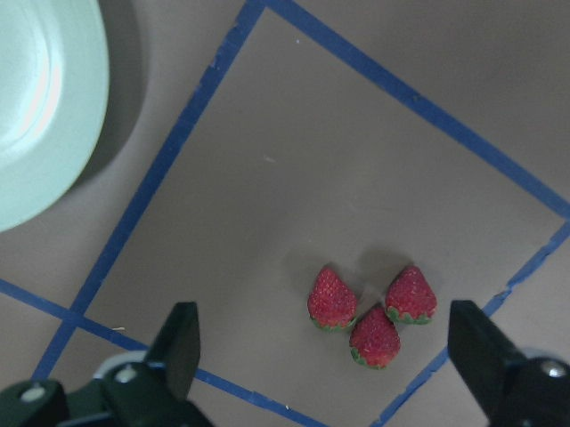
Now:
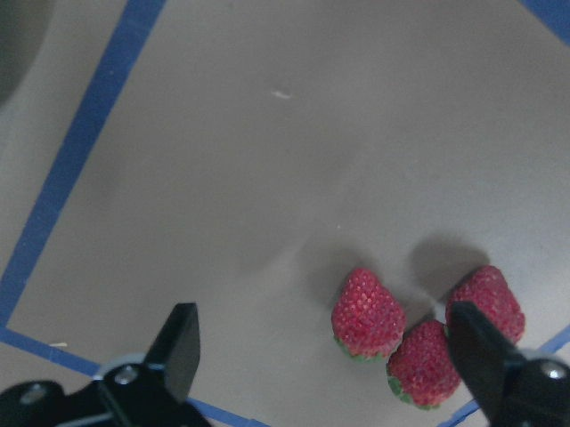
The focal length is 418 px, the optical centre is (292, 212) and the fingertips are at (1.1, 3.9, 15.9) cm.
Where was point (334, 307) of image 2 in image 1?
[309, 295]
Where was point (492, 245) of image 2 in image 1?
[413, 252]
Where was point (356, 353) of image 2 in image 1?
[323, 324]
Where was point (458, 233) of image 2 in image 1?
[390, 244]
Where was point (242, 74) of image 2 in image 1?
[247, 148]
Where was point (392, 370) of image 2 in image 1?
[352, 342]
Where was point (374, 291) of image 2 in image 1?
[334, 282]
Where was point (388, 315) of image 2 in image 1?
[343, 297]
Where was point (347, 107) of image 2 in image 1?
[310, 165]
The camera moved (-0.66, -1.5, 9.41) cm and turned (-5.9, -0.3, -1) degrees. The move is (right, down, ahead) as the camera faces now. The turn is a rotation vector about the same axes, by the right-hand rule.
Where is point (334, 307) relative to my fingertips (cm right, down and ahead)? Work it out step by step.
Match in image 1: (309, 295)
Lens distortion: small
With the camera's turn undone = (309, 295) rotated by (5.9, 0.3, 1) degrees = (310, 251)
Parallax in y = 251 − 307 = -56 px
Pixels from centre = 251 − 212 = 39 px
Depth = (focal length × move down − pixels from centre × move ahead) / parallax = (418 × (-1.5) − 39 × 9.41) / (-56) = (-627 − 366.99) / (-56) = -993.99 / (-56) = 17.7 cm
Right of the camera = (x − centre x) × depth / focal length = (334 − 292) × 17.7 / 418 = 1.8 cm
Down from the camera = (y − centre y) × depth / focal length = (307 − 212) × 17.7 / 418 = 4.0 cm
From the fingertips = (right, down, depth) − fingertips = (1.8, 4.0, 17.7) − (1.1, 3.9, 15.9) = (0.7, 0.1, 1.8) cm
Between the fingers? no
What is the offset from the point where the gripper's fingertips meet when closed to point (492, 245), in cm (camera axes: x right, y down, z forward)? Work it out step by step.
Match in image 1: (413, 252)
Lens distortion: small
With the camera's turn undone = (413, 252) rotated by (5.9, 0.3, 1) degrees = (414, 211)
Parallax in x = 414 − 492 = -78 px
Pixels from centre = 414 − 292 = 122 px
Depth = (focal length × move right − pixels from centre × move ahead) / parallax = (418 × (-0.66) − 122 × 9.41) / (-78) = (-275.88 − 1148.02) / (-78) = -1423.9 / (-78) = 18.3 cm
Right of the camera = (x − centre x) × depth / focal length = (492 − 292) × 18.3 / 418 = 8.8 cm
Down from the camera = (y − centre y) × depth / focal length = (245 − 212) × 18.3 / 418 = 1.4 cm
From the fingertips = (right, down, depth) − fingertips = (8.8, 1.4, 18.3) − (1.1, 3.9, 15.9) = (7.7, -2.5, 2.4) cm
Between the fingers? no
